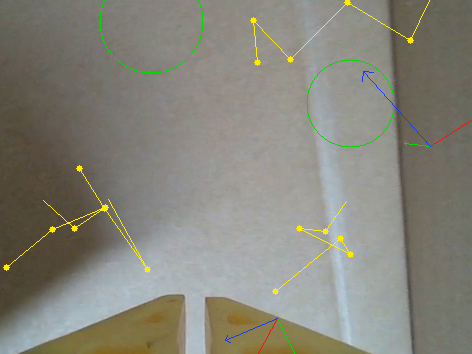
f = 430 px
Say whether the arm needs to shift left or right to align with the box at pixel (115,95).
Left.
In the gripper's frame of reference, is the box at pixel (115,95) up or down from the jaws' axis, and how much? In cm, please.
Up by 4 cm.
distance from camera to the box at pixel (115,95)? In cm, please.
11 cm.
